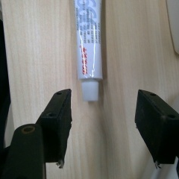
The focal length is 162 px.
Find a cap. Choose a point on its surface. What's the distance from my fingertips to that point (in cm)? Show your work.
Where the fingertips would meet: pixel (100, 101), depth: about 11.2 cm
Cap: pixel (90, 91), depth: about 13.4 cm
Forward = object depth - fingertip depth = 13.4 - 11.2 = 2.2 cm
Right of the fingertips: about -0.6 cm
Down from the fingertips: about -0.7 cm
Total distance = sqrt(forward^2 + right^2 + down^2) = sqrt(2.2^2 + (-0.6)^2 + (-0.7)^2) = 2.4 cm
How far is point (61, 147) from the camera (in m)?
0.076
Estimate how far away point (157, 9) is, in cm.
14.8
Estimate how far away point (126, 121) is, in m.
0.149
